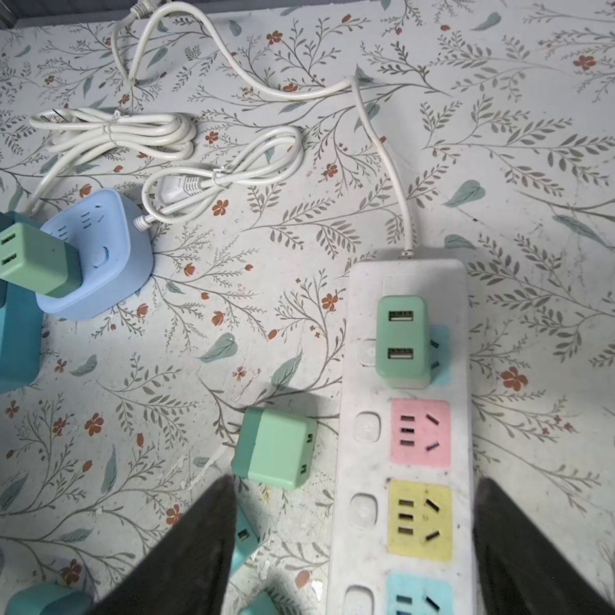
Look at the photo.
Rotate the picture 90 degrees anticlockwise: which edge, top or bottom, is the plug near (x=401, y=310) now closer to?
top
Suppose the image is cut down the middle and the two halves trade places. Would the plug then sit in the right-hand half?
no
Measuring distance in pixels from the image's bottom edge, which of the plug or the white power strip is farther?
the plug
